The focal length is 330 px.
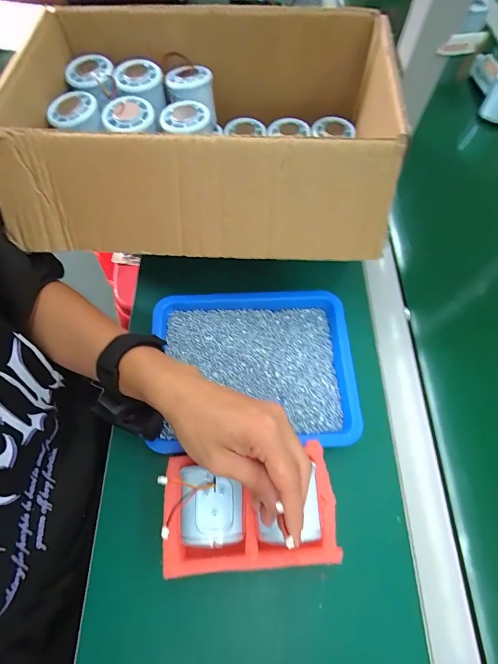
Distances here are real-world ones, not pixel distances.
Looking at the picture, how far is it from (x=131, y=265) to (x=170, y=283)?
37.6cm

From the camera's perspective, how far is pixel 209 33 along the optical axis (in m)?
0.490

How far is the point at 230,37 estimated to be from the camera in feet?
1.534

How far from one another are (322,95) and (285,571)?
0.700m

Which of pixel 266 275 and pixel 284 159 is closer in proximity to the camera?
pixel 284 159

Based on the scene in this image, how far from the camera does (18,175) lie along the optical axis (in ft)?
0.998

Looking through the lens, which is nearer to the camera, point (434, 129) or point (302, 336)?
point (302, 336)

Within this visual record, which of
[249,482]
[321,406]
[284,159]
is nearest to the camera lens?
[249,482]

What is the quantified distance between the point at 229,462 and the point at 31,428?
19.4cm

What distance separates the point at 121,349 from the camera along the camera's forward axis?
0.934 ft

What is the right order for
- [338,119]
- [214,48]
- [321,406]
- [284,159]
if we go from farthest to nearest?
[214,48] > [338,119] > [321,406] > [284,159]

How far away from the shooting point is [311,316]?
40.2cm

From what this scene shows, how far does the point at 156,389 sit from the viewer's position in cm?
25.8

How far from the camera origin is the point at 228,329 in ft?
1.272

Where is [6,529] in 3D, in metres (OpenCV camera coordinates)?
(-0.190, 0.155, 0.260)

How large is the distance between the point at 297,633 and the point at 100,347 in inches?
12.41

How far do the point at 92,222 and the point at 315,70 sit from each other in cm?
43.9

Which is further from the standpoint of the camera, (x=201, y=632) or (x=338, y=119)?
(x=338, y=119)

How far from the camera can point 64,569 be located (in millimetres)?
328

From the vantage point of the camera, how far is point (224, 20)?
0.443 meters

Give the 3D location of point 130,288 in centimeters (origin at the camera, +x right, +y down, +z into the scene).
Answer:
(-27.2, -10.1, 76.7)

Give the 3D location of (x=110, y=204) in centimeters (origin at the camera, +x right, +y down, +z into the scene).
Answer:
(-12.9, -11.8, 31.0)

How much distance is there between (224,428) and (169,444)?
13.4 centimetres
